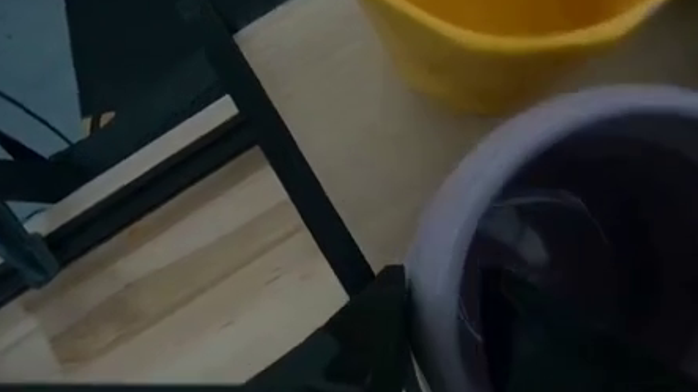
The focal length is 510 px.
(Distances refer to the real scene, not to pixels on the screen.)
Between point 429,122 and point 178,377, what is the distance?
26.6 cm

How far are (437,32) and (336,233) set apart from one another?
82 mm

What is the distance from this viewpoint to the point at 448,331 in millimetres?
91

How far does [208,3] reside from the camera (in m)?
0.177

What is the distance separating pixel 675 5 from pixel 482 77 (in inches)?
4.65

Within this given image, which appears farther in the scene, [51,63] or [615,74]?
[51,63]

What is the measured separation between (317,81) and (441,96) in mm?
53

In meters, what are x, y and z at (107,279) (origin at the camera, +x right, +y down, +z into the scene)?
(-0.165, 0.058, 0.369)

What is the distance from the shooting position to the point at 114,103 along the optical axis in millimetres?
1286

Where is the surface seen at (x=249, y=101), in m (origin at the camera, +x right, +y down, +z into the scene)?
(-0.032, -0.031, 0.172)

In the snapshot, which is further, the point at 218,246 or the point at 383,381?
the point at 218,246

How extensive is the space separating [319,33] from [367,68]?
2.4cm

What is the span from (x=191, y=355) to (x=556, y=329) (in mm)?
329

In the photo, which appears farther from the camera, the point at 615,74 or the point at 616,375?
the point at 615,74

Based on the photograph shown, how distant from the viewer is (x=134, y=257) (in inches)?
14.47

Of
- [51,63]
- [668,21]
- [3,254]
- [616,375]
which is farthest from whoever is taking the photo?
[51,63]

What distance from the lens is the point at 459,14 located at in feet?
0.620

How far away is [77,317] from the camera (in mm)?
371

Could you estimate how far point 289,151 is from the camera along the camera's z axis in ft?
0.554

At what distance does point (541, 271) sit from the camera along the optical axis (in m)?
0.151

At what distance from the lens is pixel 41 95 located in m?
1.332

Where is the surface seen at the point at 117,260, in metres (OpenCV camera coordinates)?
(-0.158, 0.045, 0.369)

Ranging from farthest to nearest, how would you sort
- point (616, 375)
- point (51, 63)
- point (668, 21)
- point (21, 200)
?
1. point (51, 63)
2. point (21, 200)
3. point (668, 21)
4. point (616, 375)
